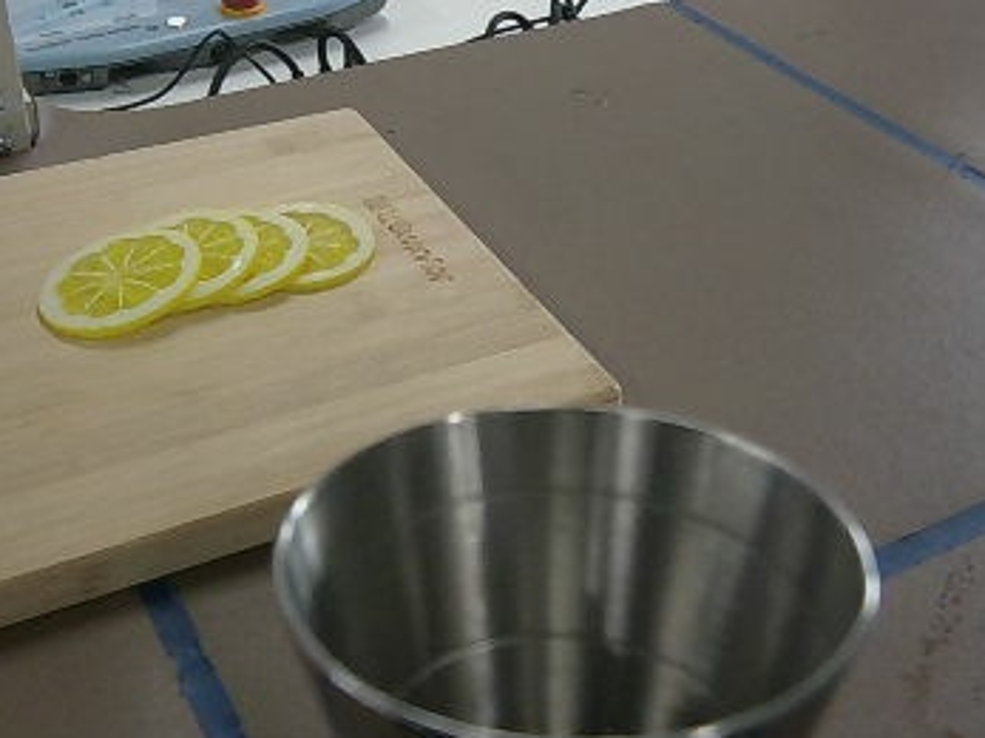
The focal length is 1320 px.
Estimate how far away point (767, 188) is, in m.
0.582
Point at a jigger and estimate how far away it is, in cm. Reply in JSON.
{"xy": [577, 623], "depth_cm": 16.3}
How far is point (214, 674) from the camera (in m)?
0.352
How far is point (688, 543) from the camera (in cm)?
15.8
